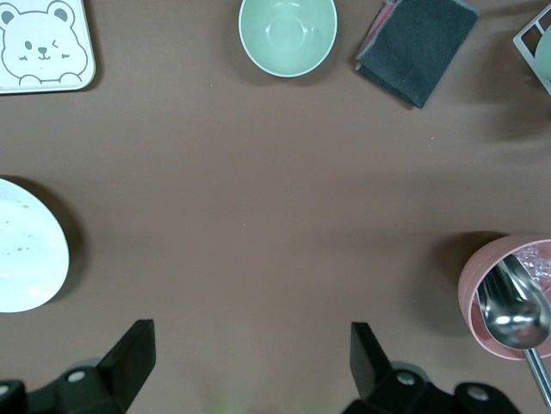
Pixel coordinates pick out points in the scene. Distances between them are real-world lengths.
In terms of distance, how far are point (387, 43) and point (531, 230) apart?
388 millimetres

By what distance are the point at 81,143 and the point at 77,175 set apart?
5.0 cm

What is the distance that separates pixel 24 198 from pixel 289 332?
0.48m

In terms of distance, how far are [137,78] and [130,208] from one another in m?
0.20

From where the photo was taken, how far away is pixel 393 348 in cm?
60.8

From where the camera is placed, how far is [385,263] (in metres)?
0.56

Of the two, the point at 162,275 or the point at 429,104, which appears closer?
the point at 429,104

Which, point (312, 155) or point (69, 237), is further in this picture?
point (69, 237)

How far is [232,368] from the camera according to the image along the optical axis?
0.62 metres

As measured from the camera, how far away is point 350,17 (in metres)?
0.45

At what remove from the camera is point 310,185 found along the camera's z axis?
0.52 meters

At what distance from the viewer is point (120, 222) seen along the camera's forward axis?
53.0 cm

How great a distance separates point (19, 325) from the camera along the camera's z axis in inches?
22.96

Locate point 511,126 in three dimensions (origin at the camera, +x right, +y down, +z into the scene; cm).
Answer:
(35.1, -12.3, 49.5)

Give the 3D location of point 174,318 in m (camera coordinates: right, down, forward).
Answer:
(-0.182, 0.193, 0.583)

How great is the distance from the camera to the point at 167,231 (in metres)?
0.54

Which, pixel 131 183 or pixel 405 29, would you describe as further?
pixel 131 183

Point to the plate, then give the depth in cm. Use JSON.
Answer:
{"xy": [27, 250], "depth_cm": 53.6}
